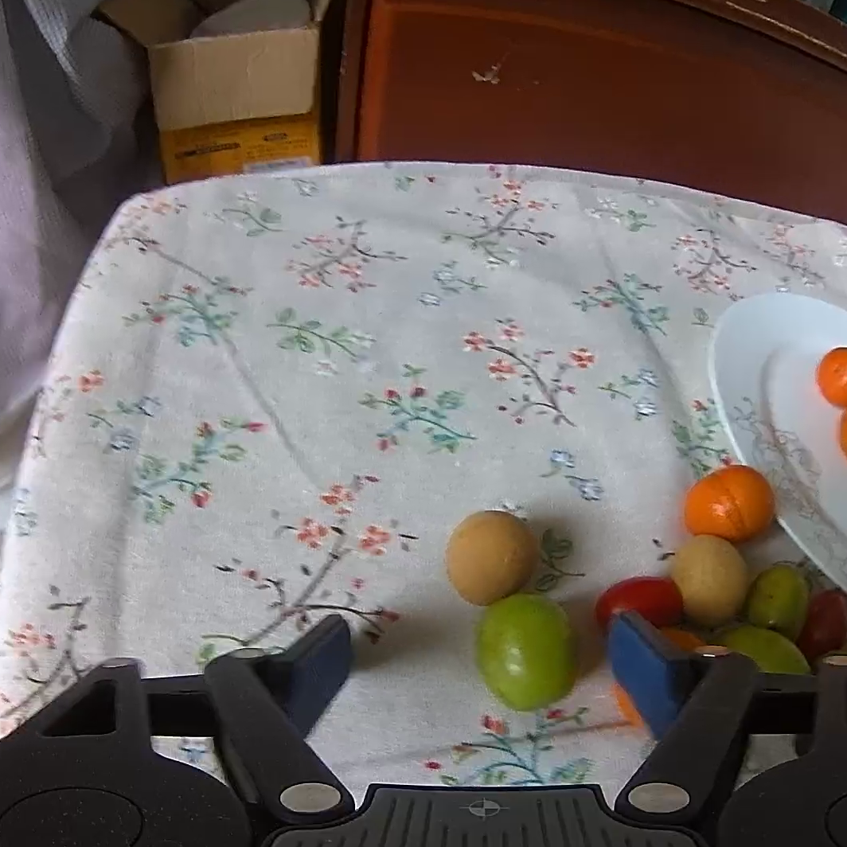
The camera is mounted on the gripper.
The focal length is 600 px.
Question: At a 0.6in opening, is the green fruit located at x=527, y=660 narrow enough for the gripper fingers? Yes or no?
Answer: No

Question: Look at the green fruit located at x=527, y=660. Is the cardboard box located at x=239, y=99 closer to the camera than that, or farther?
Answer: Farther

Question: Compared with the white plate located at x=740, y=377, is the cardboard box located at x=239, y=99 down or up in the picture?
Answer: Up

Question: With respect to the green fruit located at x=527, y=660, is the cardboard box located at x=239, y=99 on the right or the left as seen in the photo?
Answer: Left

Question: With the camera as the reference point, is the white plate located at x=740, y=377 farther or closer than the green fruit located at x=527, y=660?
Answer: Farther

